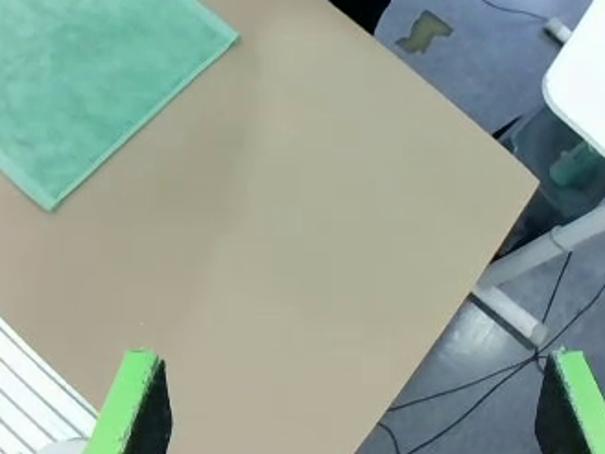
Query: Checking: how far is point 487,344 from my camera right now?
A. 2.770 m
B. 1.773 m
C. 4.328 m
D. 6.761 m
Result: B.
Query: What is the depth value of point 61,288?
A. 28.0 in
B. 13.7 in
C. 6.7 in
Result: A.
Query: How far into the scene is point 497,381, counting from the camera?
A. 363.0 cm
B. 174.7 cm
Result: B.
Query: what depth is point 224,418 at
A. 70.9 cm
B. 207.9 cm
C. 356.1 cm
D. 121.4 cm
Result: A.
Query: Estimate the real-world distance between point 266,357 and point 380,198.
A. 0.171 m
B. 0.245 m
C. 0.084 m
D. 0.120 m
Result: B.
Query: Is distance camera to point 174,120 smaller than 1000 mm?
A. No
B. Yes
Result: B.
